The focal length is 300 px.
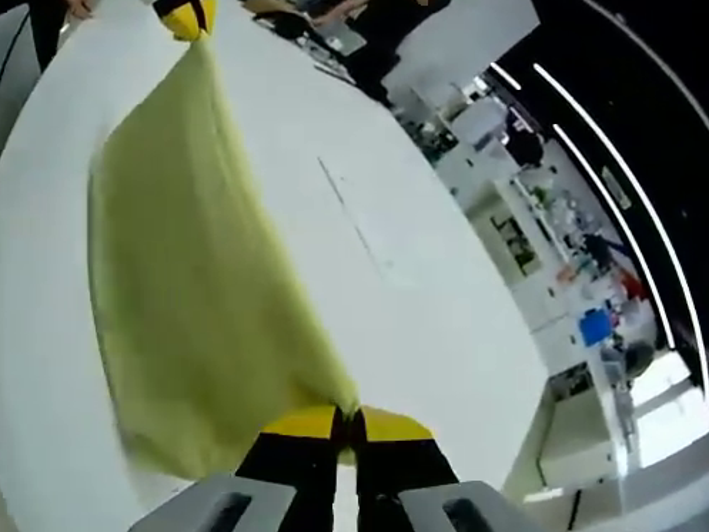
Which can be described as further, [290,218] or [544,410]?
[544,410]

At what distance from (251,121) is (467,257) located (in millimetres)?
631

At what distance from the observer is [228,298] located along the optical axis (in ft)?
0.460

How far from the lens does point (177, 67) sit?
0.614 ft

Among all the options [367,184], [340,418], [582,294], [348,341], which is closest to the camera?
[340,418]

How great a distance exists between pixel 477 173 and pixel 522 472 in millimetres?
2476

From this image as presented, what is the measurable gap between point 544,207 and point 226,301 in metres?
5.384

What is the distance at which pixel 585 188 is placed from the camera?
13.352 feet

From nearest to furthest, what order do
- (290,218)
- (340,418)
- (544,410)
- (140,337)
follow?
(340,418) → (140,337) → (290,218) → (544,410)

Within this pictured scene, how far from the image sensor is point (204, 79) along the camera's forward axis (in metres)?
0.168

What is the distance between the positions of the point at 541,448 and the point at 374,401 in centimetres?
291.0

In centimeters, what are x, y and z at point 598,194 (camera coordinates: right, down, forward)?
(422.6, -122.4, 387.4)

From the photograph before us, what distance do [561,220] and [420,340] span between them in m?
5.294

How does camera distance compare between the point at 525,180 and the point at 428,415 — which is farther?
the point at 525,180

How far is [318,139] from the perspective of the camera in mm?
619

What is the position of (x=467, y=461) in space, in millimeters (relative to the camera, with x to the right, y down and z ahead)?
(174, 296, 368)

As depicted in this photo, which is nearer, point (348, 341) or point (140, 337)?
point (140, 337)

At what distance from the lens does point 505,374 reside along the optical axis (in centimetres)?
58.3

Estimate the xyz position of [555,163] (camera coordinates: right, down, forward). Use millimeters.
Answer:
(3576, -1808, 4286)

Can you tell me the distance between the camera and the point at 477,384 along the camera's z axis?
490mm

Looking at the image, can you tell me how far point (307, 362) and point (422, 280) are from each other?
47.3 cm

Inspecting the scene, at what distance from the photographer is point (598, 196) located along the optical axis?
3874 mm

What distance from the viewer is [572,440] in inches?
72.42
